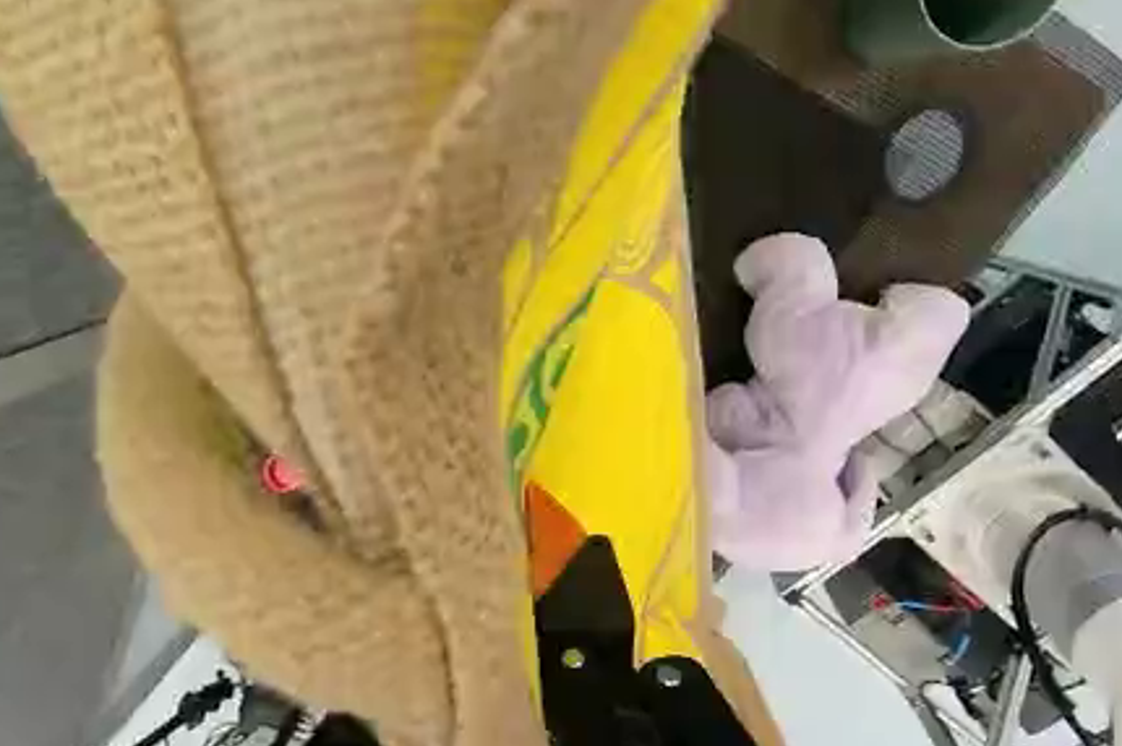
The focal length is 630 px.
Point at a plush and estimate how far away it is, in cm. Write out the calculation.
Location: (844, 366)
Opposite edges: (746, 565), (848, 302)
Apparent size = sqrt((848 - 746)^2 + (565 - 302)^2) = 282 px
True size ≈ 23.8 cm
Depth = focal length * true size / apparent size = 630 * 23.8 / 282 = 53.2 cm
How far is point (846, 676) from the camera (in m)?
1.581
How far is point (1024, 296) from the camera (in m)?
0.874
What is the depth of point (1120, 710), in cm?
53.0
